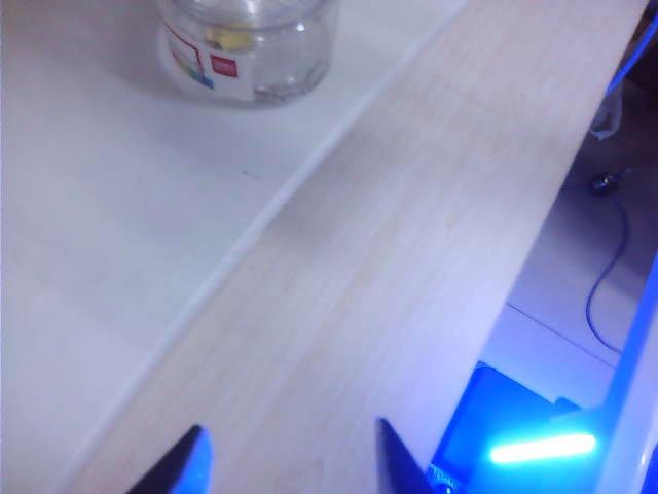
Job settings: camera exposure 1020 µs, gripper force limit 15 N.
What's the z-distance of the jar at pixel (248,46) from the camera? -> 24.8 cm
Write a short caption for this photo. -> Clear container on a pale tabletop
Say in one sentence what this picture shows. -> The picture shows a tilted view of a pale work surface holding a transparent labelled container, with a glowing blue light and a cable below its edge.
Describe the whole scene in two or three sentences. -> A clear round container with a white and red label sits on a white surface beside a strip of pale wood-look surface. On the right, past the edge, a cable lies on the floor and a bright blue light glows near a dark object. Two dark gripper tips show at the bottom of the view.
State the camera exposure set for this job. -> 1020 µs
